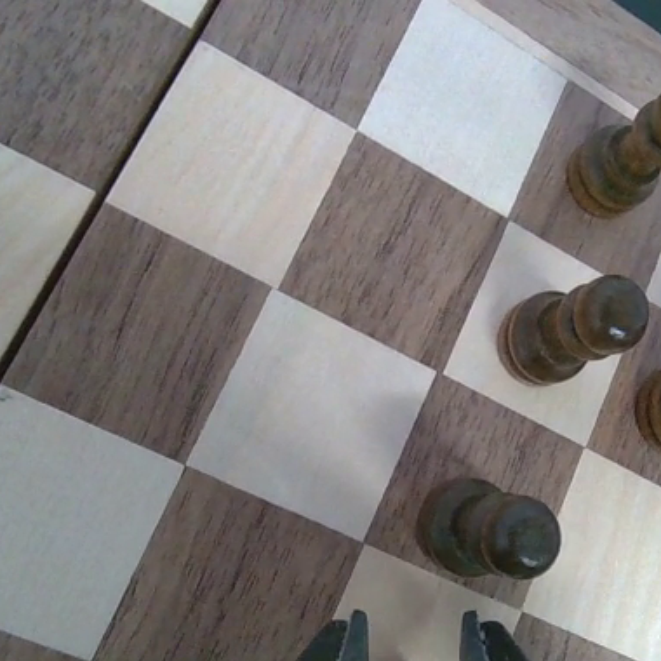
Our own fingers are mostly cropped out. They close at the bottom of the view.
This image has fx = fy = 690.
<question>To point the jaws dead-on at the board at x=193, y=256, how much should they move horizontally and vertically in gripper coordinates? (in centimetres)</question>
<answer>3.5 cm to the left, 4.9 cm up.</answer>
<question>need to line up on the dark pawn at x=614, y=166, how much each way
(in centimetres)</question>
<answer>3.3 cm to the right, 6.1 cm up.</answer>
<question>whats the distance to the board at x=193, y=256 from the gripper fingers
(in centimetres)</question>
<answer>6.8 cm.</answer>
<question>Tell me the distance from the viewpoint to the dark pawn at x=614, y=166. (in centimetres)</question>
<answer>11.6 cm.</answer>
